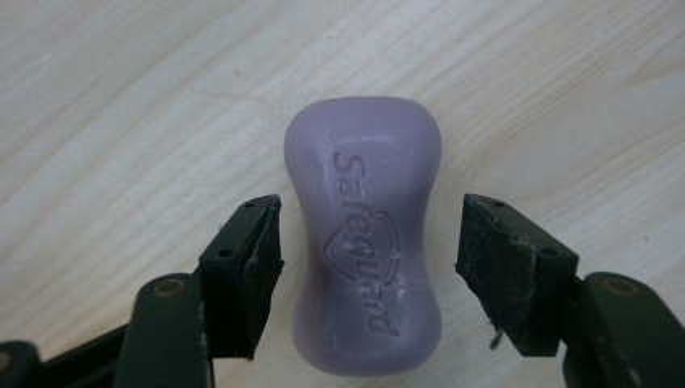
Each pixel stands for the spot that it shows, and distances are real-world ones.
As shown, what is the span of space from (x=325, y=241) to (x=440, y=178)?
55mm

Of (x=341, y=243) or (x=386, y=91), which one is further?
(x=386, y=91)

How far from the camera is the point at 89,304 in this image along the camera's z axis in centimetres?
13.7

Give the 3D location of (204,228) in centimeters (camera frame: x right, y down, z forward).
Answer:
(-5.4, 1.3, 13.6)

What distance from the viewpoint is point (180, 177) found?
5.32 inches

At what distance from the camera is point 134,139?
0.13 meters

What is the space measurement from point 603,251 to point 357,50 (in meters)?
0.13

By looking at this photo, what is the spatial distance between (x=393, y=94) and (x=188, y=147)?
0.268 ft

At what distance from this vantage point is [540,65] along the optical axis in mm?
135

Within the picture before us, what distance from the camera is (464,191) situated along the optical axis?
137 millimetres

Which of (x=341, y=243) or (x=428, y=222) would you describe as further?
(x=428, y=222)

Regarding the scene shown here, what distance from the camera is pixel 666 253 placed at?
14.0cm

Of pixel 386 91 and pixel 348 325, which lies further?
pixel 386 91

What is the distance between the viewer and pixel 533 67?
135 mm

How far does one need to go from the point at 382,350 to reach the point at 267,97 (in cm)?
9.8

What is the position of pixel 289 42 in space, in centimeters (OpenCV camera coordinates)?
(-2.0, -5.8, 13.3)

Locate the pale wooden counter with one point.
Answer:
(121, 80)

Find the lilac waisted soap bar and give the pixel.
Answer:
[364,243]

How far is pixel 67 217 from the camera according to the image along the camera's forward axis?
0.443ft
